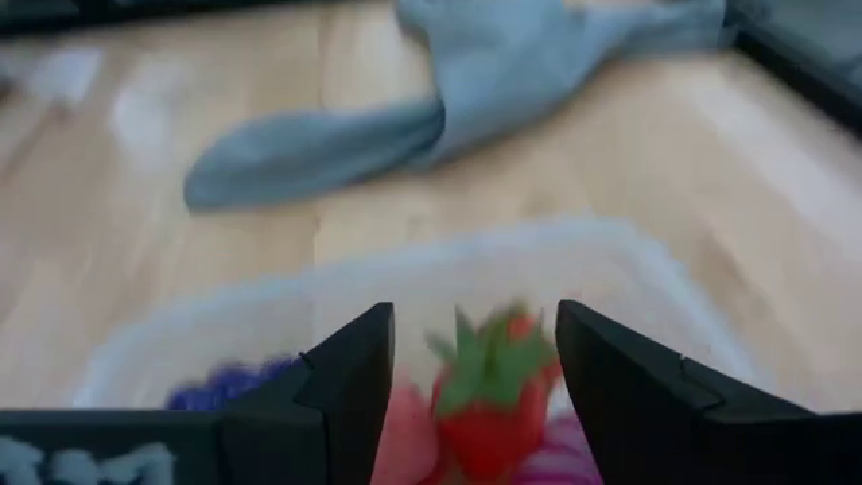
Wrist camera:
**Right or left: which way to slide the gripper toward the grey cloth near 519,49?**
right

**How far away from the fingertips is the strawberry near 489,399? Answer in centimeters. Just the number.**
2.1

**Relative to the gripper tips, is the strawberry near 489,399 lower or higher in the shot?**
lower

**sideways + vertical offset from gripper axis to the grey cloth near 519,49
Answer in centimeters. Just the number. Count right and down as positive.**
[3.9, -7.4]

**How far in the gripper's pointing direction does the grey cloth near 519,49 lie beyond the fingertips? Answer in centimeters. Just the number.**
17.9

